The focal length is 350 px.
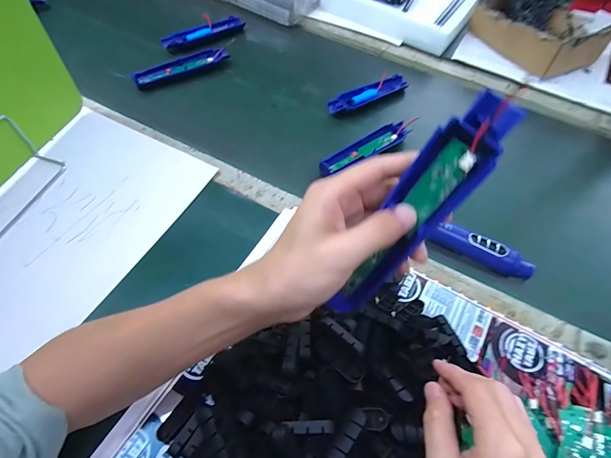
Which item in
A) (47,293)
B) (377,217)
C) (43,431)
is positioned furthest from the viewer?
(47,293)

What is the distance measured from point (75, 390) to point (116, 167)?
32.5 cm

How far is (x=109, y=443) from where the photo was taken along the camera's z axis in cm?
31.8

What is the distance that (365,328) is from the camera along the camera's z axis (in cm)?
32.8

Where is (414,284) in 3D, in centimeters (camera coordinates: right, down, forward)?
(13.2, 6.7, 41.6)

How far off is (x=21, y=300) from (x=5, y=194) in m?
0.14

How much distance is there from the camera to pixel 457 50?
0.73 metres

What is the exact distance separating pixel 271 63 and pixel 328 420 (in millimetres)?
608

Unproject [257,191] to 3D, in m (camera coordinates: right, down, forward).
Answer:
(-0.069, -0.053, 0.489)

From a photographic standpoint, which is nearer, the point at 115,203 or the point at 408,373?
the point at 408,373

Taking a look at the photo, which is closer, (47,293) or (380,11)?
(47,293)

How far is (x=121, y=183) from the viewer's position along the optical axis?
1.558 feet

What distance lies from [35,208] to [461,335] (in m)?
0.55

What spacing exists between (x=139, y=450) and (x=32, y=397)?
10.8 cm

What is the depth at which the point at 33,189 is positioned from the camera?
45.5cm

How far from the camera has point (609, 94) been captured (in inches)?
25.93

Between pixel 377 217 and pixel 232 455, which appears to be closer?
pixel 377 217

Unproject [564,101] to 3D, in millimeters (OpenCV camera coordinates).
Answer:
(481, -236, 641)

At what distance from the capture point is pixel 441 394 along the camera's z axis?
0.27 metres

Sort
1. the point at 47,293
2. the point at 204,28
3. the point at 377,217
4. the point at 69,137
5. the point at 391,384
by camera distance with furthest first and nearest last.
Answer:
the point at 204,28, the point at 69,137, the point at 47,293, the point at 391,384, the point at 377,217

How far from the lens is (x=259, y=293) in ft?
0.73

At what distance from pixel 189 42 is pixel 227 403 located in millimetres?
645

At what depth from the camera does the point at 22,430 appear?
24.2 centimetres
